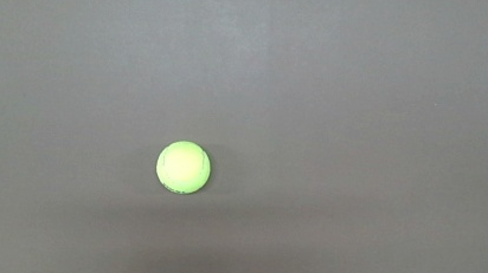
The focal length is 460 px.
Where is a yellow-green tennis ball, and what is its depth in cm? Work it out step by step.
Pixel: (183, 169)
Opposite edges: (156, 167), (210, 167)
Apparent size = 210 - 156 = 54 px
Physical size: about 6.6 cm
Distance from the camera = focal length * physical size / apparent size = 460 * 6.6 / 54 = 56.2 cm
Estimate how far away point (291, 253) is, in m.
0.625
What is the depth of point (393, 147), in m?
0.607
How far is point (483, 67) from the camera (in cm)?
59.3
